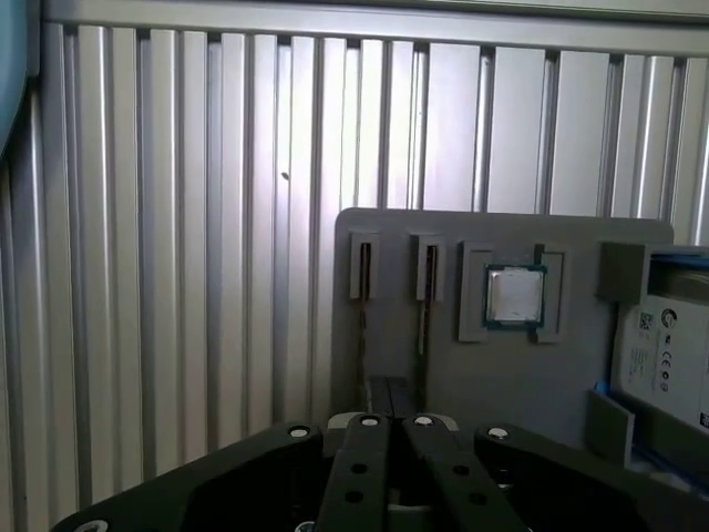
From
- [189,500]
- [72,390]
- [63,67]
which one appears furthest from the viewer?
[72,390]

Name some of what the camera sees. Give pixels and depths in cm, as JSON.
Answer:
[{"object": "holder", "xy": [520, 388], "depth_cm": 26.8}, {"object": "ram", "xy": [363, 334], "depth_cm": 25.7}]

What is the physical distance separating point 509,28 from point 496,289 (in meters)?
0.153

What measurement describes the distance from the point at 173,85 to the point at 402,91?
5.22 inches

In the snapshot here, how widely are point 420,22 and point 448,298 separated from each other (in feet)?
0.528

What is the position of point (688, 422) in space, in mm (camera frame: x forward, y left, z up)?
(209, -161, -73)

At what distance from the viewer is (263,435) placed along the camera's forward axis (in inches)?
4.23

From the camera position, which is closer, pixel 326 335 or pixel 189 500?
pixel 189 500

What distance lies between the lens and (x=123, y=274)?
0.260 metres

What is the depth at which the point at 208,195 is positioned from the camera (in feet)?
0.845

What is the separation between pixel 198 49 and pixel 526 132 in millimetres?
198

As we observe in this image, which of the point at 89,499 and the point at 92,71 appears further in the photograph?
the point at 89,499

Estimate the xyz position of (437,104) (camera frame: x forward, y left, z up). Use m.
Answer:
(0.257, -0.048, 0.098)

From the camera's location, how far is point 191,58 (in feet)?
0.817

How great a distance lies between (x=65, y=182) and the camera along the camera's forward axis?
25.3cm

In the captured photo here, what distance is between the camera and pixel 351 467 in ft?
0.305

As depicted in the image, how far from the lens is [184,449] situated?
0.895ft

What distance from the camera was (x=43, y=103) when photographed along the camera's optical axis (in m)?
0.248
